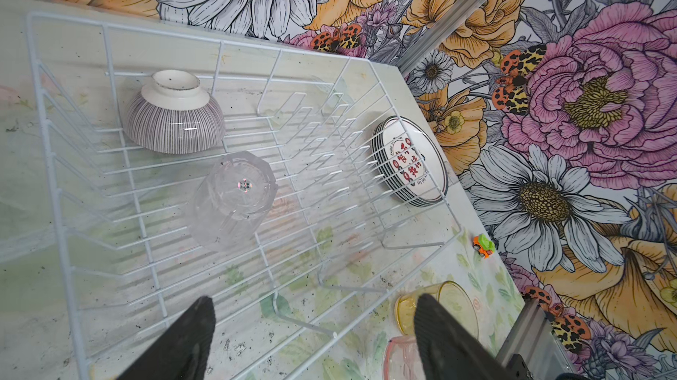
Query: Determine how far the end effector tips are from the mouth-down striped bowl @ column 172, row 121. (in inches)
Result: 10.1 in
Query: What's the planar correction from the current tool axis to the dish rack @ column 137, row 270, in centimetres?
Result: 17.1 cm to the left and 10.5 cm down
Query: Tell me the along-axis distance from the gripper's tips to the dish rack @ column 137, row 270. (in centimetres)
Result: 11.7 cm
